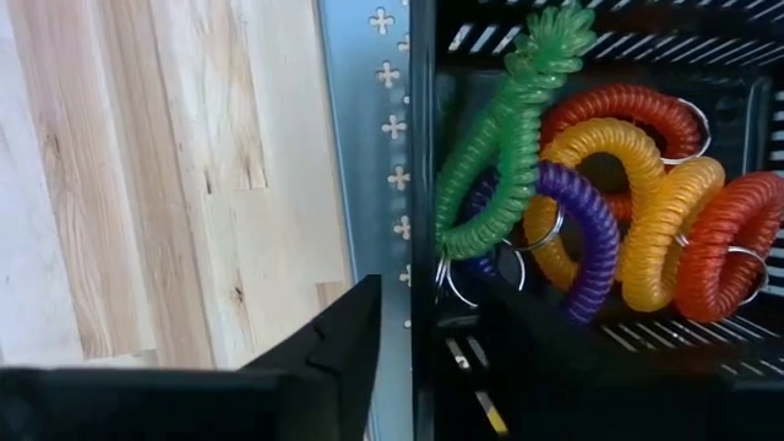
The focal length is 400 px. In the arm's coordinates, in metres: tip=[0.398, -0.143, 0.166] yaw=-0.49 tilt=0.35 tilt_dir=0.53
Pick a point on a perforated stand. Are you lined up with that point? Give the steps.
Perforated stand: pixel (373, 146)
Going straight down, the gripper lands at: (411, 273)
Offset right in the picture ≈ -0.013 m
Offset up in the picture ≈ 0.042 m
Picture right, in the arm's axes = (cos(yaw), sin(yaw)) = (cos(-0.49), sin(-0.49)) = (0.882, -0.471)
Picture up, in the arm's axes = (-sin(yaw), cos(yaw)) = (0.471, 0.882)
Move = offset right × picture right + offset up × picture up = -0.013 × (0.882, -0.471) + 0.042 × (0.471, 0.882) = (0.008, 0.043) m
New position = tip + move = (0.398, -0.143) + (0.008, 0.043) = (0.406, -0.100) m
Distance to move = √(0.008² + 0.043²) = 0.044 m
Lined up (within 0.02 m)? 0.044 ≥ 0.02, so no
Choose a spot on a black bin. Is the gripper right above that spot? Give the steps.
Black bin: pixel (686, 355)
Going straight down, the gripper lands at: (411, 273)
Offset right in the picture ≈ 0.084 m
Offset up in the picture ≈ -0.024 m
Picture right, in the arm's axes = (cos(yaw), sin(yaw)) = (cos(-0.49), sin(-0.49)) = (0.882, -0.471)
Picture up, in the arm's axes = (-sin(yaw), cos(yaw)) = (0.471, 0.882)
Move = offset right × picture right + offset up × picture up = 0.084 × (0.882, -0.471) + (-0.024) × (0.471, 0.882) = (0.063, -0.061) m
New position = tip + move = (0.398, -0.143) + (0.063, -0.061) = (0.461, -0.204) m
Distance to move = √(0.063² + (-0.061)²) = 0.088 m
Lined up (within 0.02 m)? 0.088 ≥ 0.02, so no
